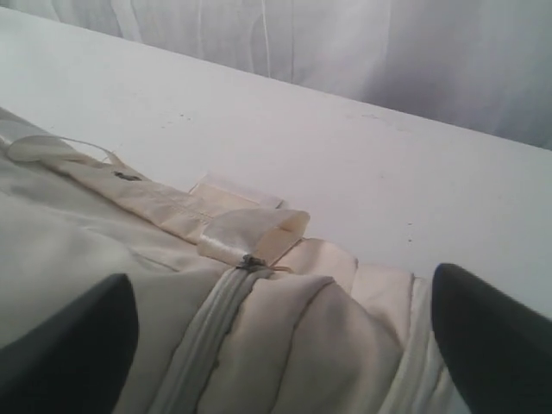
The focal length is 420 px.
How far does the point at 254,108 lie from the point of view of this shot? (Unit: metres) 0.649 metres
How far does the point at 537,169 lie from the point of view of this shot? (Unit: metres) 0.526 metres
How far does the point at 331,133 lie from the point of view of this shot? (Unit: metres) 0.597 metres
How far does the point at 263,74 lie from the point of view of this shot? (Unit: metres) 0.796 metres
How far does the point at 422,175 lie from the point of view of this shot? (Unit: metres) 0.530 metres
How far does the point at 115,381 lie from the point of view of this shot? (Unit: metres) 0.107 metres
